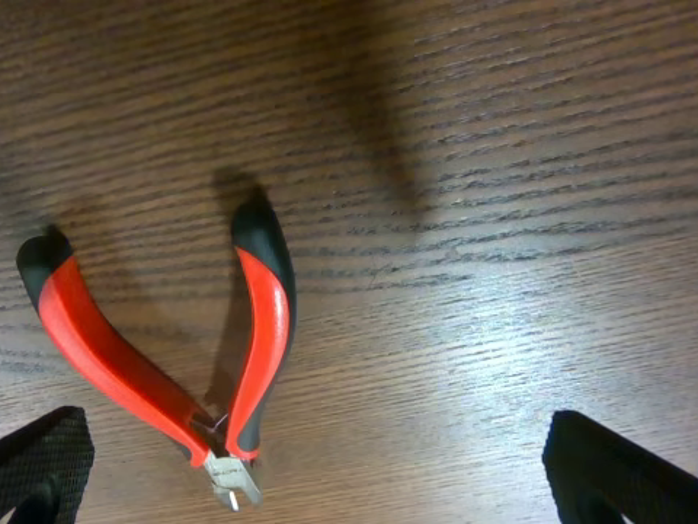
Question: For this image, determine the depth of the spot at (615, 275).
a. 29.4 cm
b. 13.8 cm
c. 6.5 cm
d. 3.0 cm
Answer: b

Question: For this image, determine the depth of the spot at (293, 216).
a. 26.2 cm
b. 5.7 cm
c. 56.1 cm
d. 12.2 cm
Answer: d

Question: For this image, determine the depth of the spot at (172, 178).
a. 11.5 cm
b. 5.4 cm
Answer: a

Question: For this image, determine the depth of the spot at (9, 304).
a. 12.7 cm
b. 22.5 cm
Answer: a

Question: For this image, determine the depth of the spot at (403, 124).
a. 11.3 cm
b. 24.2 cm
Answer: a

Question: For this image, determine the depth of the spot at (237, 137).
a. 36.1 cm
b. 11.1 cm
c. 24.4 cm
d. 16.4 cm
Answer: b

